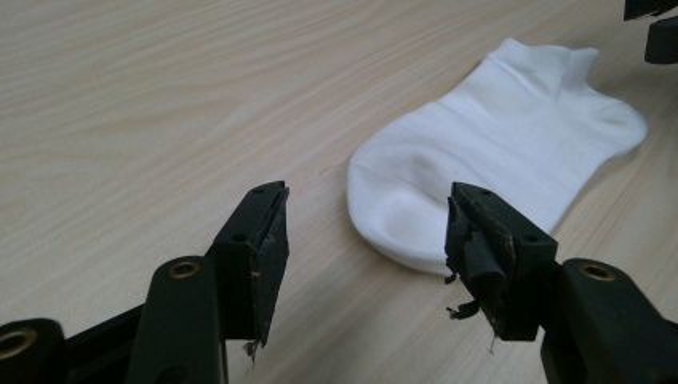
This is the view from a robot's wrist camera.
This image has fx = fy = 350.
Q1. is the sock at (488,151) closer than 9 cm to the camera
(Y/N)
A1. N.

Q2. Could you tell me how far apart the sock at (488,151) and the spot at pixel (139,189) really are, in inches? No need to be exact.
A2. 6 in.

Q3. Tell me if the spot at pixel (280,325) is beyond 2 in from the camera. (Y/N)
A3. Y.

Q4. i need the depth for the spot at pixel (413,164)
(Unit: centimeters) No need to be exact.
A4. 14 cm.

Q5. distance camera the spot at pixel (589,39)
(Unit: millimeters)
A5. 261 mm.

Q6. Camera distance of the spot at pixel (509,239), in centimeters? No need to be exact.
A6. 7 cm.

